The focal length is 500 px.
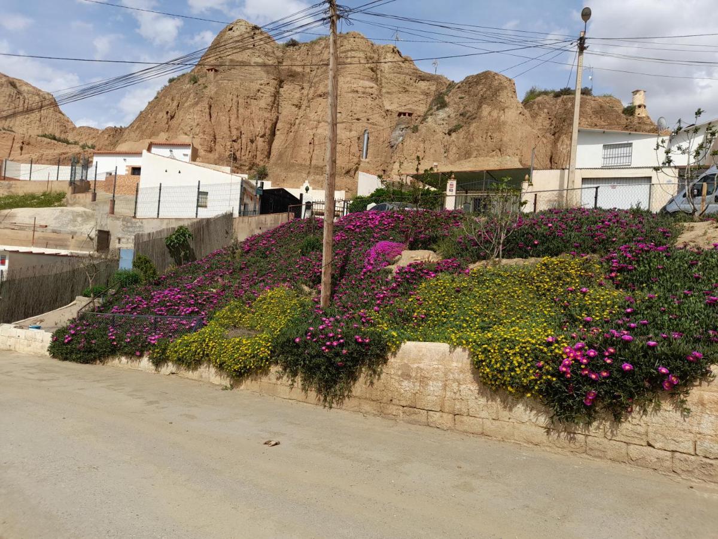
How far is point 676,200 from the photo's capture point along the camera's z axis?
14078mm

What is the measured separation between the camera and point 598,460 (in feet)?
19.8

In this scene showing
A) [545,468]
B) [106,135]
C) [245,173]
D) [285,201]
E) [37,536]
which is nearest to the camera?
[37,536]

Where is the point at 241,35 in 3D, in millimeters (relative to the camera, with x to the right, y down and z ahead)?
(-13706, -27308, 58375)

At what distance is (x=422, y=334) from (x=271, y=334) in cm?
326

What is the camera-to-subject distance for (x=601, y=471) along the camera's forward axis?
227 inches

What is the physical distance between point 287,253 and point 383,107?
4084cm

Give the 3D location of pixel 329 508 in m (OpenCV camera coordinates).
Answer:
(-0.27, 2.21, 4.64)

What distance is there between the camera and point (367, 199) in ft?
86.4

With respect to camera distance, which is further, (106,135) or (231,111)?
(106,135)

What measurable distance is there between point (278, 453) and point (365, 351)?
2.38 metres

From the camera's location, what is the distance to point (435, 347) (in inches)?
297

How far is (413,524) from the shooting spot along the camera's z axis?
4.38m

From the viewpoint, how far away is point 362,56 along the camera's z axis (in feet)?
180

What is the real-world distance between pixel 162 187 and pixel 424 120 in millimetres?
27783

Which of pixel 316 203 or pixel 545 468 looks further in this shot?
pixel 316 203

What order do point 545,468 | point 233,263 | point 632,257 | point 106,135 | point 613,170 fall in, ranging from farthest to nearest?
point 106,135, point 613,170, point 233,263, point 632,257, point 545,468

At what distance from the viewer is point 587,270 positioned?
8984 millimetres

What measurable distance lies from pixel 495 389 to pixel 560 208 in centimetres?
714

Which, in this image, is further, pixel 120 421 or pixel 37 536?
pixel 120 421

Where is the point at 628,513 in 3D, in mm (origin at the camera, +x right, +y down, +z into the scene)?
(2549, 2305, 4734)

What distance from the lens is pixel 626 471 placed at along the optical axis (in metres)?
5.76

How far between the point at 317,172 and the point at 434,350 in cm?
4280
